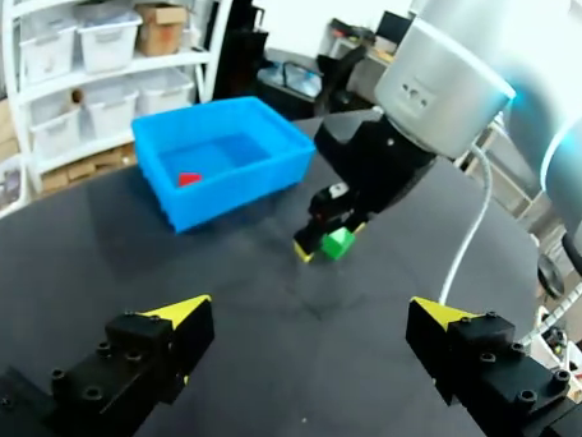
What is the depth value of pixel (x=249, y=429) (centimetres)? -> 18.3 centimeters, roughly.
How much more remote from the camera is pixel (x=343, y=70) than pixel (x=213, y=198) (centimetres)? -> Around 88.5 centimeters, I think.
what is distance of pixel (x=221, y=55) to the camera
Answer in centimetres. -> 140.2 centimeters, roughly.
Depth estimate for pixel (x=109, y=185), please. Answer in centimetres. -> I'd estimate 31.6 centimeters.
